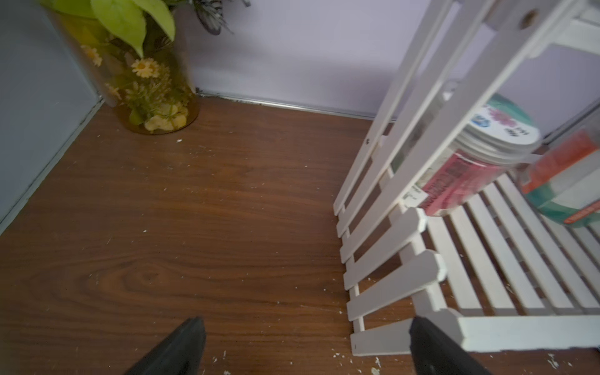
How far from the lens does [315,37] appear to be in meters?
0.442

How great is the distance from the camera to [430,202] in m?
0.195

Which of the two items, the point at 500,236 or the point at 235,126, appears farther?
the point at 235,126

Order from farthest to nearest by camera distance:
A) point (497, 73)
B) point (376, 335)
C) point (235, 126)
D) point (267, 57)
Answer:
point (267, 57) > point (235, 126) > point (376, 335) > point (497, 73)

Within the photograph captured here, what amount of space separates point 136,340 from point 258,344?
131mm

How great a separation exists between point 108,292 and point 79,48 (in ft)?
1.073

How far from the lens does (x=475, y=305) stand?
0.552 feet

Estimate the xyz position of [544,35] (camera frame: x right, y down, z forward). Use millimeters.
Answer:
(107, -70, 93)

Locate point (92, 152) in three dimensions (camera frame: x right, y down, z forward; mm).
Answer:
(-342, -79, 346)

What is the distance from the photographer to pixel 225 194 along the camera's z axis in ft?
1.119

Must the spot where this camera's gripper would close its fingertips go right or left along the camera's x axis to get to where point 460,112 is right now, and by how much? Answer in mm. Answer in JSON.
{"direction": "right", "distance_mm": 96}

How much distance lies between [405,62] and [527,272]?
8.64 inches

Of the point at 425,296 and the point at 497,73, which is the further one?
the point at 425,296

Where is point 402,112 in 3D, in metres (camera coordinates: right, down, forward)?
(0.088, -0.072, 0.180)

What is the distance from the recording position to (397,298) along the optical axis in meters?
0.175

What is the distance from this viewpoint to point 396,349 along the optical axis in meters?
0.171

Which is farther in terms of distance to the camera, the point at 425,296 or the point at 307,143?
the point at 307,143

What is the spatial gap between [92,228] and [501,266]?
47.3cm

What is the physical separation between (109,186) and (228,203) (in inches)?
6.99

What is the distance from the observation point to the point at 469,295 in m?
0.172

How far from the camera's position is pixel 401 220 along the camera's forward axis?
176mm

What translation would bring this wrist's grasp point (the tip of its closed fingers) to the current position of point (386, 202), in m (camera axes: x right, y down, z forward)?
(0.081, -0.051, 0.105)

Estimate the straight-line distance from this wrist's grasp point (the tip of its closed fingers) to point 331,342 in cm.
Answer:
19.5

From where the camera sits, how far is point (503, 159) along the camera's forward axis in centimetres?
15.2

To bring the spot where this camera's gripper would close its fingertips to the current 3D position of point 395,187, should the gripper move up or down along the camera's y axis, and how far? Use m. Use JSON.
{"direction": "up", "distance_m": 0.063}

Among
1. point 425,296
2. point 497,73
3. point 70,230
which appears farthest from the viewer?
point 70,230

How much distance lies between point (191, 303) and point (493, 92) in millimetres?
321
